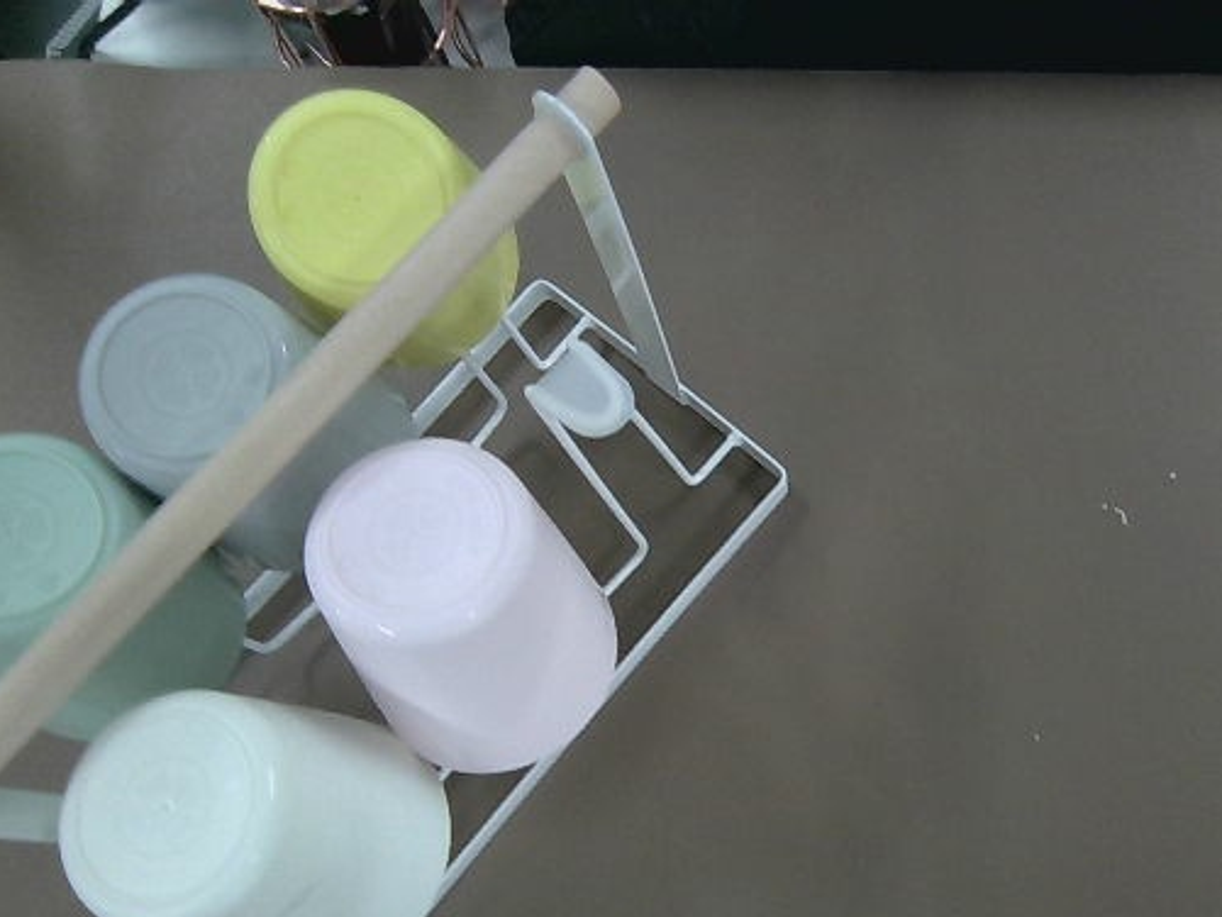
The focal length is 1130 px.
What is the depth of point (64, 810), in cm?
26.1
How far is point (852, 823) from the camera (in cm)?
41.6
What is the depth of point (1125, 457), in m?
0.44
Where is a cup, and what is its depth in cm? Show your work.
Position in the image: (469, 615)
Opposite edges: (363, 458), (556, 746)
Span in the image = √((556 − 363)² + (746 − 458)²) = 347 px
Physical span ≈ 8.8 cm
Distance from the camera = focal length × physical span ÷ span in the image = 1130 × 8.8 ÷ 347 = 28.7 cm
